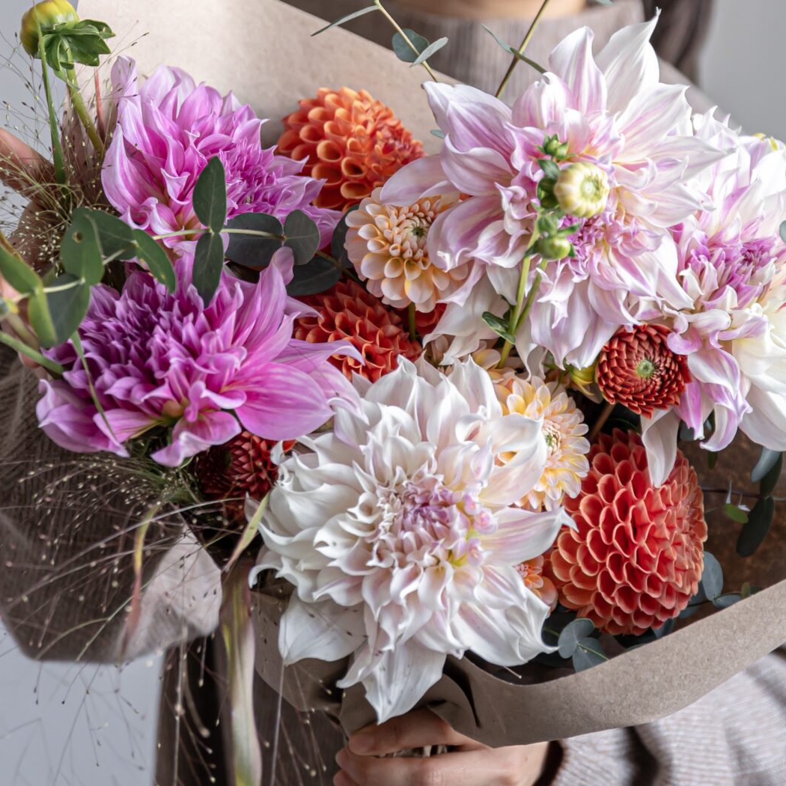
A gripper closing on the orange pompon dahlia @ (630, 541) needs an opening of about 8.2 cm.
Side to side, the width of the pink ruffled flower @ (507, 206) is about 19.7 cm.
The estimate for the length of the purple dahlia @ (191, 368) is 15.3 cm.
